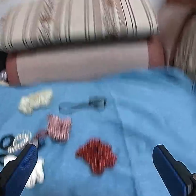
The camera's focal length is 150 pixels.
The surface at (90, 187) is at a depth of 25.6 centimeters.
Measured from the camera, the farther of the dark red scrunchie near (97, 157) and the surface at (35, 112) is the surface at (35, 112).
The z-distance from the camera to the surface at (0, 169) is 28.1 centimeters.
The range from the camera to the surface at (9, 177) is 6.3 centimeters.
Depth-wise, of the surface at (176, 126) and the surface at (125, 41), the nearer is the surface at (176, 126).
